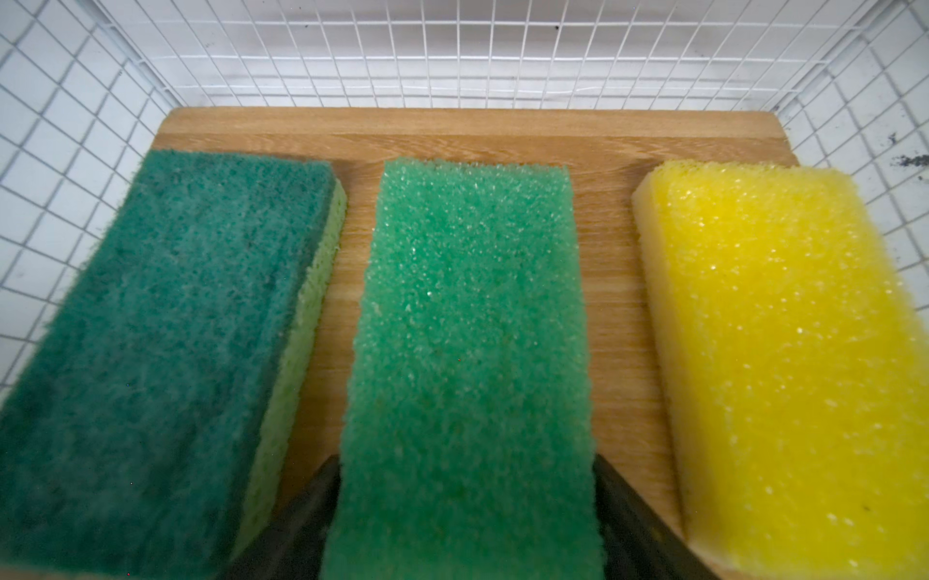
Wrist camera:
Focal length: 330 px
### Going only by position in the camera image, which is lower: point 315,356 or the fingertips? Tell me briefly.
In the camera image, the fingertips appear lower than point 315,356.

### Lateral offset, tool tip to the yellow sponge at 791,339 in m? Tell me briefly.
About 0.095 m right, I think.

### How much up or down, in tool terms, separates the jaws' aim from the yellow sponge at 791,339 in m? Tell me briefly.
Moving 0.032 m up aligns it.

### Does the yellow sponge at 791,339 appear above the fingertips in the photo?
Yes.

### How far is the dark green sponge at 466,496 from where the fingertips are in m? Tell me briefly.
The gap is 0.016 m.

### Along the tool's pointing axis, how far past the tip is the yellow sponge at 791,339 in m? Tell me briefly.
About 0.014 m.

